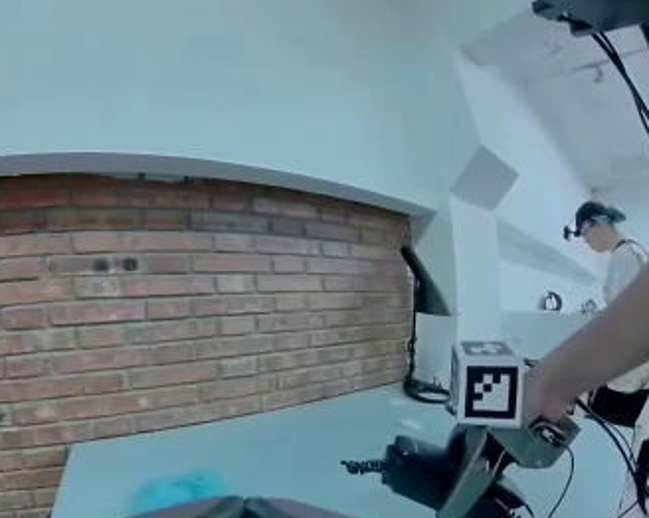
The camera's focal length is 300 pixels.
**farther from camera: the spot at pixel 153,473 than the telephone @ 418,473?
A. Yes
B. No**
A

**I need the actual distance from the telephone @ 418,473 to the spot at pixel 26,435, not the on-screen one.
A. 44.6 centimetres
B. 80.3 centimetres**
B

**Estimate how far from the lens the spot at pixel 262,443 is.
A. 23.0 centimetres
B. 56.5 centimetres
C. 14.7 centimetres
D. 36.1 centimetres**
B

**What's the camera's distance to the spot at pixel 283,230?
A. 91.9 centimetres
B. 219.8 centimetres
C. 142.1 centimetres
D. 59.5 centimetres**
A

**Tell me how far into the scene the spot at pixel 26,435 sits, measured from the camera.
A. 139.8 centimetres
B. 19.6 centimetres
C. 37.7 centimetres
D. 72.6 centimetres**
C

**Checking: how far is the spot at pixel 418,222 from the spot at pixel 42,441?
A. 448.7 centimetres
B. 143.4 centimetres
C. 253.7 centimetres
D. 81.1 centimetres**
B

